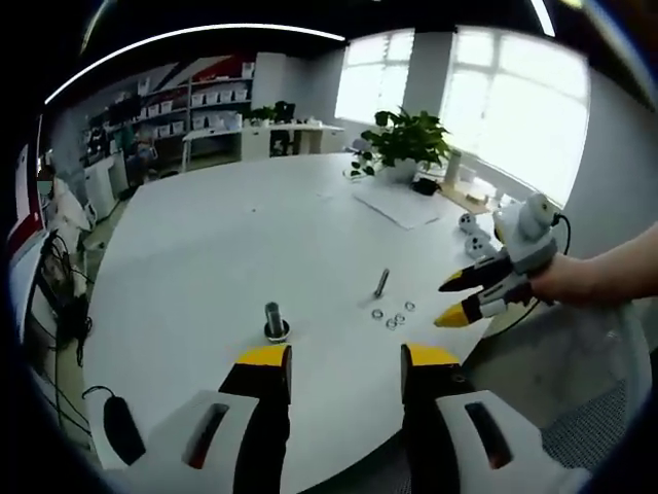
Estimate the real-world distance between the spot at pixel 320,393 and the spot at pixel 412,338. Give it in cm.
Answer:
Just about 16.7 cm.
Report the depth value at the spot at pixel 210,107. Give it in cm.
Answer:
The depth is 340.6 cm.
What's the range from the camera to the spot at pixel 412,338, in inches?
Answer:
Maybe 12.3 in.
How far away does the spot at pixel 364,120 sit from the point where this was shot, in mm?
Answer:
Roughly 3227 mm from the viewpoint.
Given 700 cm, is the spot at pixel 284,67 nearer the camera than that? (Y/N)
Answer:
Y
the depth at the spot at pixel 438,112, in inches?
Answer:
82.6 in, roughly.
